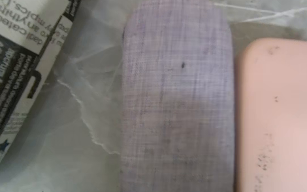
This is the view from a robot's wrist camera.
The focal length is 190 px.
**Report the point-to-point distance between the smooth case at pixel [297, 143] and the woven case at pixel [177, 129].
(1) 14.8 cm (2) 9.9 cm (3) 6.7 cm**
3

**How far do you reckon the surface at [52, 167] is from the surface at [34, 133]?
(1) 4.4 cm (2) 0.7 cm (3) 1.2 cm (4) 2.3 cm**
4

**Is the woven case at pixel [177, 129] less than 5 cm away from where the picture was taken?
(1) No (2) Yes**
1

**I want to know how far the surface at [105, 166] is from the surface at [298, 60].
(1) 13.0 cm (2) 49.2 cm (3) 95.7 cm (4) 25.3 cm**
1

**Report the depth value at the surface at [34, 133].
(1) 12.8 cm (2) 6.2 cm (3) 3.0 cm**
1

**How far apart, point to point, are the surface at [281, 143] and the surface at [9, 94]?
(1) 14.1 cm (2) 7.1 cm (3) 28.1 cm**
1

